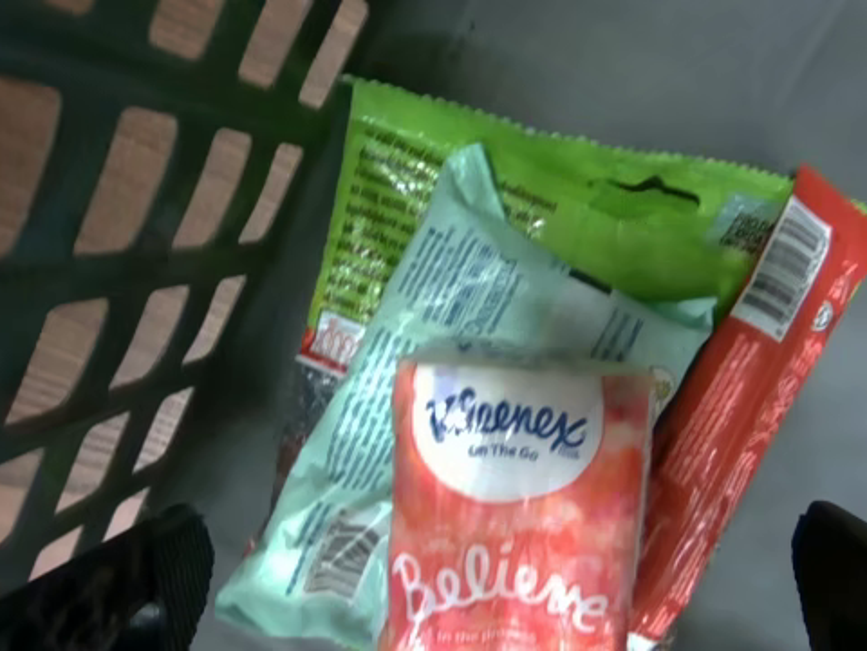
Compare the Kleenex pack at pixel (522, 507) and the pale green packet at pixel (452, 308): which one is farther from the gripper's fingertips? pale green packet
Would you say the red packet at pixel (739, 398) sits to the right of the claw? yep
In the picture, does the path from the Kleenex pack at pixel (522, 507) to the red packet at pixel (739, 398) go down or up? up
